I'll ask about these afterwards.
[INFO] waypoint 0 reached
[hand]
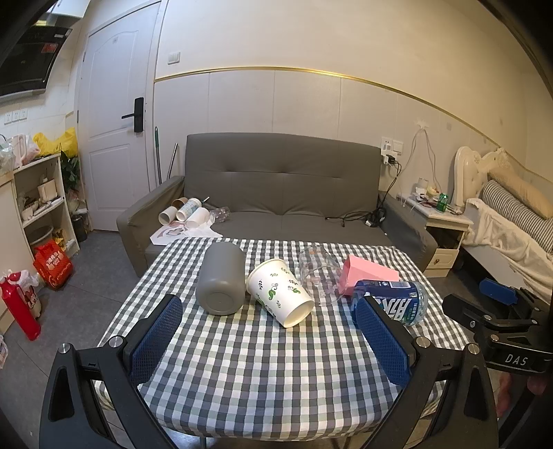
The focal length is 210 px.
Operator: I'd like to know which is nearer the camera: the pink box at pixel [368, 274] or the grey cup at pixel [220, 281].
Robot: The grey cup
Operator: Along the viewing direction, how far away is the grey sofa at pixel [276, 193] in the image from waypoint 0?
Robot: About 1163 mm
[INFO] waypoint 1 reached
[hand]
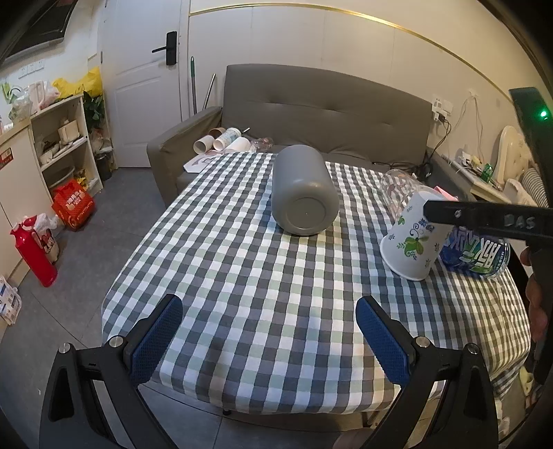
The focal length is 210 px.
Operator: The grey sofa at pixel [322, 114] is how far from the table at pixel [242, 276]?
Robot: About 1032 mm
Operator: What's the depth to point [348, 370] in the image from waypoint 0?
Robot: About 210 mm
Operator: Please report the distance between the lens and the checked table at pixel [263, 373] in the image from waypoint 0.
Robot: About 210 mm
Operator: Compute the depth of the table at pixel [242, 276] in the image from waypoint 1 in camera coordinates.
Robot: About 182 mm
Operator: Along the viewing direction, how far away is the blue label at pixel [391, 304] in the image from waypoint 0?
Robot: About 241 mm
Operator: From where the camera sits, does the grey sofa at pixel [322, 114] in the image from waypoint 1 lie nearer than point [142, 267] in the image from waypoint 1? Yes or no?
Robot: No
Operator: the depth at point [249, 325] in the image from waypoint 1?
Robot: About 149 mm
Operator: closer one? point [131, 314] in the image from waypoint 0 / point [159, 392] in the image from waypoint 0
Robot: Point [159, 392] in the image from waypoint 0
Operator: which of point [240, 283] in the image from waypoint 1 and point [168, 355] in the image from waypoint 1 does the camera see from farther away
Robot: Point [240, 283] in the image from waypoint 1
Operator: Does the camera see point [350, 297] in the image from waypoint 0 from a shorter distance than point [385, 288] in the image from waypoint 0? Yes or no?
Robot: No
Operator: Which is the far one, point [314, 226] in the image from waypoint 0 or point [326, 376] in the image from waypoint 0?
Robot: Point [314, 226] in the image from waypoint 0
